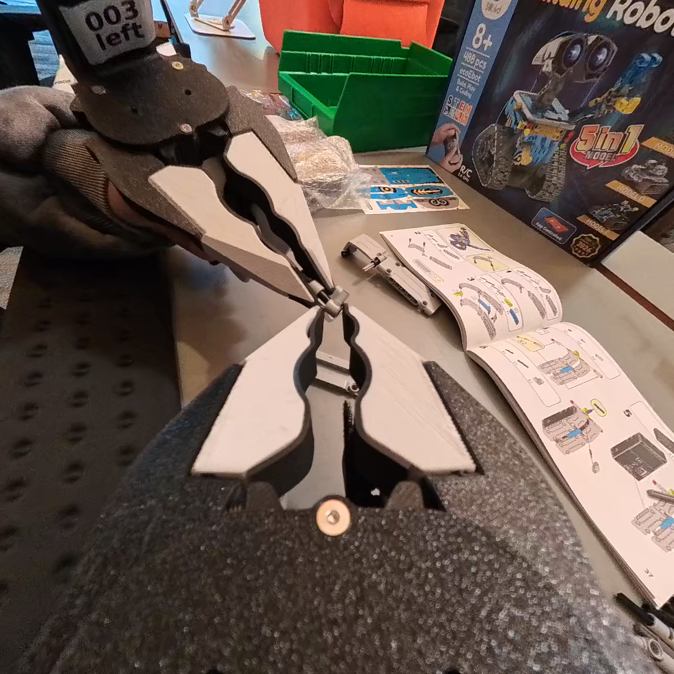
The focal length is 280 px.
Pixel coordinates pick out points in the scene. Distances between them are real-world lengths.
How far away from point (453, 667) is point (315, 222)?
35.7cm

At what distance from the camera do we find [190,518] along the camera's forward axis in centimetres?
5.5

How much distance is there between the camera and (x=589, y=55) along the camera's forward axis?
29.0 cm

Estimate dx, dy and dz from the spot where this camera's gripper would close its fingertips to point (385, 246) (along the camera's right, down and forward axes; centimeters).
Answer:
(5.8, -9.2, 18.4)

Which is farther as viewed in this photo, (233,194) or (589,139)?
(589,139)

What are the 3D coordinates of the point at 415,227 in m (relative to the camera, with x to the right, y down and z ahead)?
(0.102, -0.142, 0.367)

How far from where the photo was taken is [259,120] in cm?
16.5

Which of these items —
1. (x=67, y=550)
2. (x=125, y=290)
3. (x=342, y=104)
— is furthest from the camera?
(x=342, y=104)

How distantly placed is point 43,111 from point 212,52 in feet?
2.446

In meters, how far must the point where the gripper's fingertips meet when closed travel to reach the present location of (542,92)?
0.407

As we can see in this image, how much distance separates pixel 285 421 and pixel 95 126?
6.76 inches

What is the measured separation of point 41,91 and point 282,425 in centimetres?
26.9

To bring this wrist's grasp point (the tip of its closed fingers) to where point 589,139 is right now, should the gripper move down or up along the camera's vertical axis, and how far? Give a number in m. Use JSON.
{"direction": "up", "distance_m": 0.206}

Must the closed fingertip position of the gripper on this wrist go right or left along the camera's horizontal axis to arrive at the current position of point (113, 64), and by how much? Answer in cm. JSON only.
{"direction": "left", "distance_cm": 11.5}

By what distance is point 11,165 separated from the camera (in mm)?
176

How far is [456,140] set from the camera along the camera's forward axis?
0.443 m

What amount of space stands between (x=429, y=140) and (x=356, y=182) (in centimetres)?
24.4

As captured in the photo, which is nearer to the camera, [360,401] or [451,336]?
[360,401]

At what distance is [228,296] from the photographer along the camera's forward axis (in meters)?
0.257

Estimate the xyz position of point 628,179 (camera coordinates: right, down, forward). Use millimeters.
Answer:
(314, -170, 305)

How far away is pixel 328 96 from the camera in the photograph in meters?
0.553

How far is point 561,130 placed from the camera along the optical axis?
13.13 inches

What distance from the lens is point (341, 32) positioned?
1.686ft

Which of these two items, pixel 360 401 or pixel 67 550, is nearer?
pixel 360 401

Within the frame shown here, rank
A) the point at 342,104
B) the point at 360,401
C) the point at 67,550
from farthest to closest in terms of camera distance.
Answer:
the point at 342,104 → the point at 67,550 → the point at 360,401

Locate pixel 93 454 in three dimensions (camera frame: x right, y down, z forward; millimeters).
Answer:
(-133, 64, 154)

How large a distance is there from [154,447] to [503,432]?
0.283 ft
